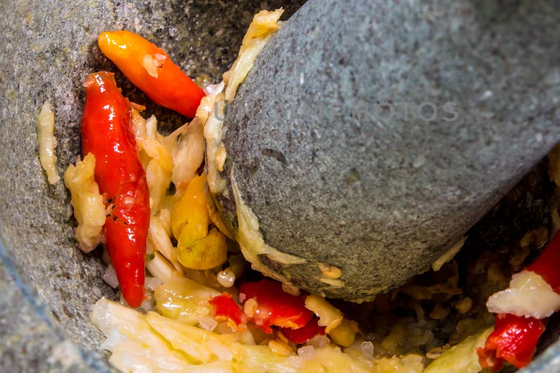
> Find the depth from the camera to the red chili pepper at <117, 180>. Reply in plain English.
Estimated at 7.9 inches.
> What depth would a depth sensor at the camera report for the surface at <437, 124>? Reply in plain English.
I'd say 6.3 inches.
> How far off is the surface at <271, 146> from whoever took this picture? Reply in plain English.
7.2 inches, roughly.
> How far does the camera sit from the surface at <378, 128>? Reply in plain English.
It's roughly 6.5 inches from the lens.
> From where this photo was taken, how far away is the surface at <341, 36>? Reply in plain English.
Approximately 6.6 inches.
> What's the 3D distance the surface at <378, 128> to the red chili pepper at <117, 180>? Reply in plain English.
I'd say 2.3 inches.
